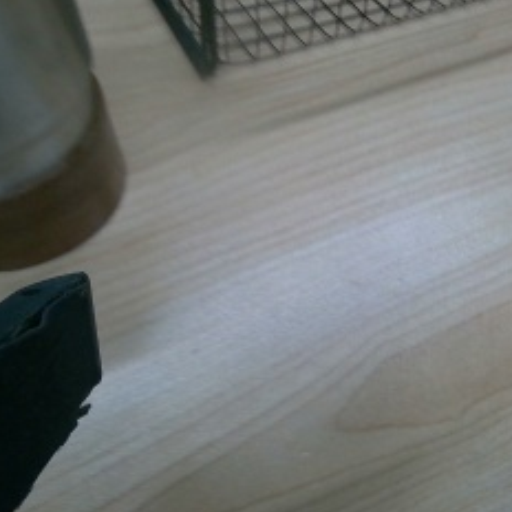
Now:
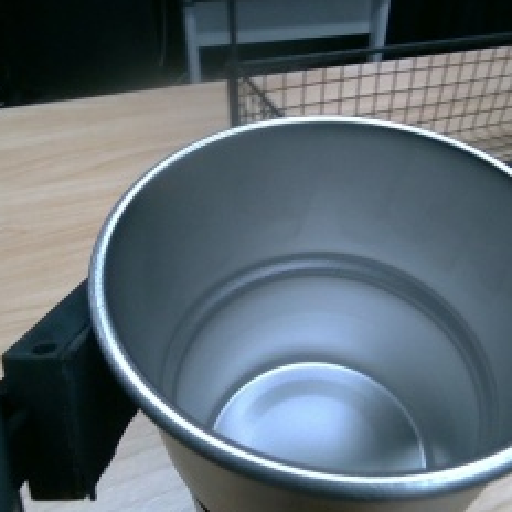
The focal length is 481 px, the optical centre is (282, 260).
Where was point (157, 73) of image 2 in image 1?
out of view
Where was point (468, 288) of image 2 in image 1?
out of view
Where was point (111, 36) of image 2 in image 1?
out of view
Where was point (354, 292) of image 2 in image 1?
out of view
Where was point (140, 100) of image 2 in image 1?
out of view
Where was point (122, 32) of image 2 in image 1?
out of view
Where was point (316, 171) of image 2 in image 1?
out of view
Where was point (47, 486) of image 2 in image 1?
on the gripper
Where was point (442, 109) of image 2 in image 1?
out of view
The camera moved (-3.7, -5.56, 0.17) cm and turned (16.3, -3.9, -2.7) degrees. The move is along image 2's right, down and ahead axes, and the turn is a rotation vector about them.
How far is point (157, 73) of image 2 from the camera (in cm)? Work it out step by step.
Match in image 1: out of view, so can't triangulate
Depth by eye: about 148.5 cm
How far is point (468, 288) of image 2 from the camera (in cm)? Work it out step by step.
Match in image 1: out of view, so can't triangulate
Depth by eye: about 9.2 cm
